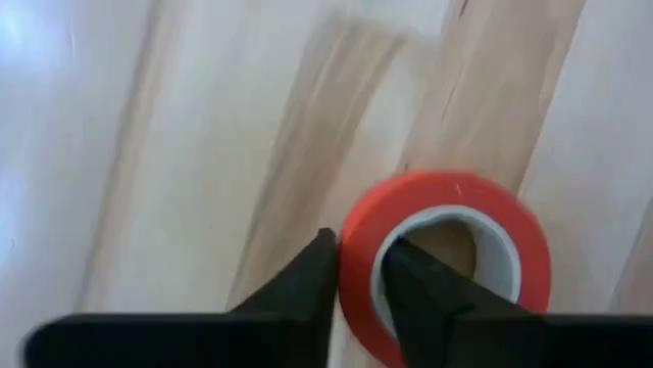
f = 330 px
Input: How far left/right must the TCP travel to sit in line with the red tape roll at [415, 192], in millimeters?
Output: For the red tape roll at [415, 192]: 14 millimeters right.
